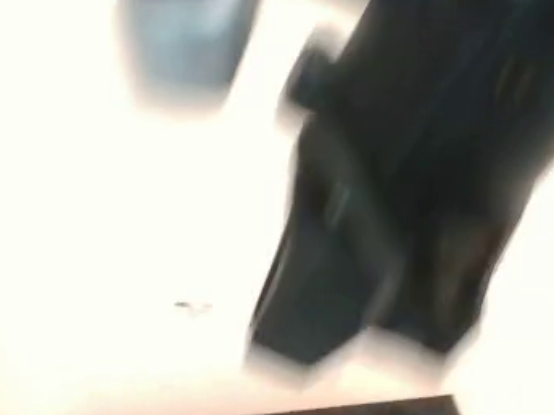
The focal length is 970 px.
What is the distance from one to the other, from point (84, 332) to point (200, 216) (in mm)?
93

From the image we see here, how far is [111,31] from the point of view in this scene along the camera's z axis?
614mm

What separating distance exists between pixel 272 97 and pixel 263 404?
0.22 meters

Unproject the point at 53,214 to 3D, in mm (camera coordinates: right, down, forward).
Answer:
(-114, 4, 501)

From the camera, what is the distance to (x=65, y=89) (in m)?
0.57

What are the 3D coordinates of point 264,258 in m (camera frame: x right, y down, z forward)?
(-0.006, 0.026, 0.492)

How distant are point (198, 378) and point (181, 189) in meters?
0.12

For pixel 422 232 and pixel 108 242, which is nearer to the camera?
pixel 422 232

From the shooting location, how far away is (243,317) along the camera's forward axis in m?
0.46

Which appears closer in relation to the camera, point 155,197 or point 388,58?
point 388,58

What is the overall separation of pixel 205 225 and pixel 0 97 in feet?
0.49

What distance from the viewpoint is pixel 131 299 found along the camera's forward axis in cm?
46.6

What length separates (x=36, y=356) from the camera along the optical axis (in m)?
0.44

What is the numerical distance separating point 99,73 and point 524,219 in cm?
26.2

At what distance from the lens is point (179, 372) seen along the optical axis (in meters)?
0.44

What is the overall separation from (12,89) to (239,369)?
0.763 ft

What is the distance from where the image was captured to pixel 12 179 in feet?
1.69

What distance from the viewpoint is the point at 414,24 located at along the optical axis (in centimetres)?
22.9

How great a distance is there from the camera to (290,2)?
0.66 m

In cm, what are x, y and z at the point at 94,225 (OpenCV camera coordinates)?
(-9.3, 1.0, 49.8)

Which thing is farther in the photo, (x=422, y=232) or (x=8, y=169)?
(x=8, y=169)
